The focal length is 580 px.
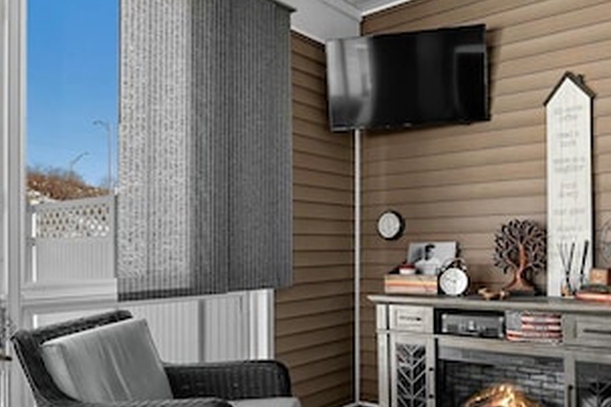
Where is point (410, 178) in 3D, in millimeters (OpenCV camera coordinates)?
(784, -174, 4257)

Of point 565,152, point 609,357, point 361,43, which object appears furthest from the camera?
point 361,43

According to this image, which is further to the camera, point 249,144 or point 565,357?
point 249,144

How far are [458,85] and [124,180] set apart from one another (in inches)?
88.1

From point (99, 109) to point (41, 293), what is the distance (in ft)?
3.28

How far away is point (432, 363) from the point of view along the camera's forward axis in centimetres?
350

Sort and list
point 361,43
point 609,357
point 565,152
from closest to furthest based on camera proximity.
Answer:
point 609,357, point 565,152, point 361,43

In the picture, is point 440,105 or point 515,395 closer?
point 515,395

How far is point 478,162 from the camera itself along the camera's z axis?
392 cm

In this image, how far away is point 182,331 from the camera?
345 centimetres

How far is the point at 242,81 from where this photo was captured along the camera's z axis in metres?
3.61

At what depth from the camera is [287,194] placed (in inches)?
152

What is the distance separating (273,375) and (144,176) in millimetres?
1222

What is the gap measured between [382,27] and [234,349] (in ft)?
8.67

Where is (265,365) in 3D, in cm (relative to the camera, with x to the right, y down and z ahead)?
(-19, 78, 271)

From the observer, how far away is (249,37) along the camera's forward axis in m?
3.68

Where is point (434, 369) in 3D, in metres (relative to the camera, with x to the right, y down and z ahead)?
(0.81, 1.05, 3.49)

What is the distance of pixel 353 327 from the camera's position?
4419mm

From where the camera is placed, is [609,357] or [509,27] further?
[509,27]

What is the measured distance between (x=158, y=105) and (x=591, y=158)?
2.51 meters

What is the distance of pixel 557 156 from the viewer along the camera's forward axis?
11.6ft

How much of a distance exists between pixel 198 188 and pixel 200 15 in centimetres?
97

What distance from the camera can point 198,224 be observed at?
326 cm
